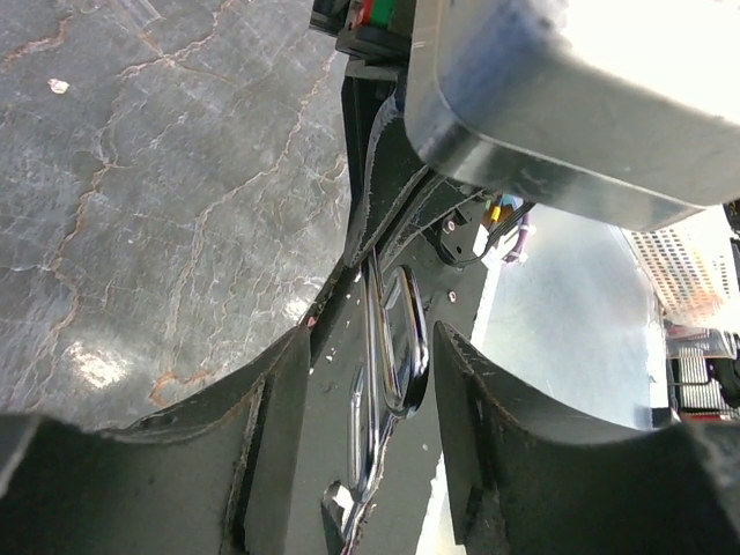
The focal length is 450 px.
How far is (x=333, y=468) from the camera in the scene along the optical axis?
0.23 m

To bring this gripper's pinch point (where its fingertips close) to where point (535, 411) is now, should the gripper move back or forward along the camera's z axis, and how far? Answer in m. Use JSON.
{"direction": "back", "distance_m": 0.071}

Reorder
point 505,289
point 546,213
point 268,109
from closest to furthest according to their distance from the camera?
1. point 268,109
2. point 505,289
3. point 546,213

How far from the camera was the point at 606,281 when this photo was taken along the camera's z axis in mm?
618

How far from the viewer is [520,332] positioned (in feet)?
1.34

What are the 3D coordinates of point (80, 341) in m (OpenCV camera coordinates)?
(-0.112, 0.024, 0.169)

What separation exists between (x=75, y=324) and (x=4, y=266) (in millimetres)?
30

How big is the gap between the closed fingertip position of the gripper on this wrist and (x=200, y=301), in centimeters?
9.8

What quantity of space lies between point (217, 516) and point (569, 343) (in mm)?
473

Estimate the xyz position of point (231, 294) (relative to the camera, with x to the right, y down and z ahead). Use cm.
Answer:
(-7.0, 0.7, 21.9)

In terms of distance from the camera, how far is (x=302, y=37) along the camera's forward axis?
0.988 ft

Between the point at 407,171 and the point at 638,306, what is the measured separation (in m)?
0.69

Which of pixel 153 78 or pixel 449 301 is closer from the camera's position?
pixel 153 78

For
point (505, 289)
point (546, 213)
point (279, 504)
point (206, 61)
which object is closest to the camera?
point (279, 504)

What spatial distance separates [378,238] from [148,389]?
0.364ft

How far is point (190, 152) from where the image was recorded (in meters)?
0.22

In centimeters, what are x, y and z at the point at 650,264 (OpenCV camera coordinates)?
(45.0, -2.5, 73.8)

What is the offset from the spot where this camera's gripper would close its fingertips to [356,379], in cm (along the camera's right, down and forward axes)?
(-0.9, 3.6, 9.6)

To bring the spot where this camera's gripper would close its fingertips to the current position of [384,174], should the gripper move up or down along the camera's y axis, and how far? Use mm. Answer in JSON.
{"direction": "up", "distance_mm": 51}

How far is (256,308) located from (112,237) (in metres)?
0.07

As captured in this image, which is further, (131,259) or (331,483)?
(331,483)

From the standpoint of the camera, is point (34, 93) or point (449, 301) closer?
point (34, 93)

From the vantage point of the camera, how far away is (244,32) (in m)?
0.27

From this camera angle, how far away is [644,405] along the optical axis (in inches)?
23.98

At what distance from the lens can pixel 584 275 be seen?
56.1cm

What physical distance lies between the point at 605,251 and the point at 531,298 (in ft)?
0.91

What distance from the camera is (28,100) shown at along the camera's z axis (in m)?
0.18
